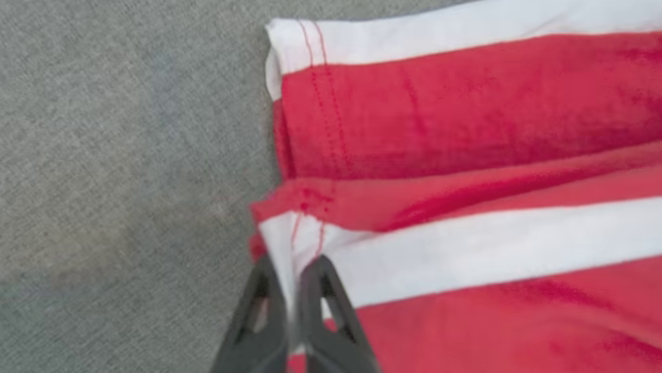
What is the distance between the camera and point x=351, y=74 (metres)? No need to be exact.
The distance from the camera to point x=351, y=74 is 0.17 metres.
In this photo, does point x=28, y=347 lie less than 0.093 metres from the point the shot was taken from? (yes/no)
no
Guess how far point x=86, y=232 is from the lens. (Unit: metres) No need to be exact.
Point x=86, y=232 appears at a camera distance of 0.16 metres.
